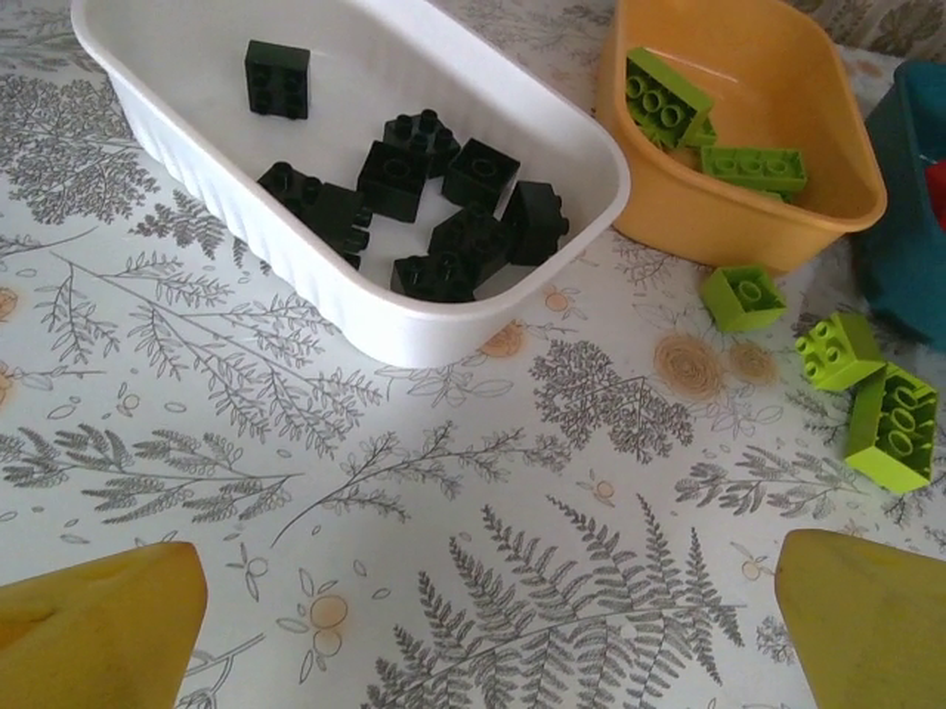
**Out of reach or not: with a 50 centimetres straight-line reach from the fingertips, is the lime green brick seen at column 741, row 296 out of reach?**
nope

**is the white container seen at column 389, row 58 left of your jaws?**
yep

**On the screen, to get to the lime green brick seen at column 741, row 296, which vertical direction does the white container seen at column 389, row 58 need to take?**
down

